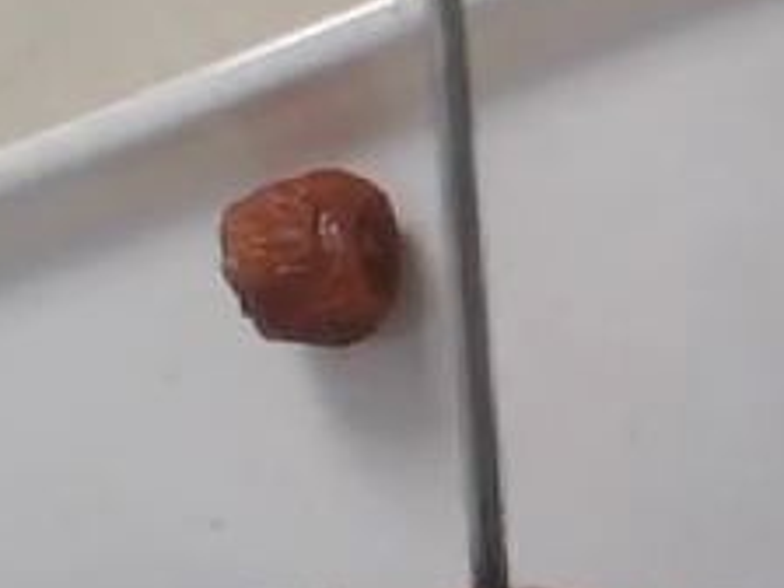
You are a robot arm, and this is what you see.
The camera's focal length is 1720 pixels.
In reality, the wrinkled reddish-brown date at (313,243) is 0.025 meters wide.
In this image, the depth of the wrinkled reddish-brown date at (313,243) is roughly 0.238 meters.
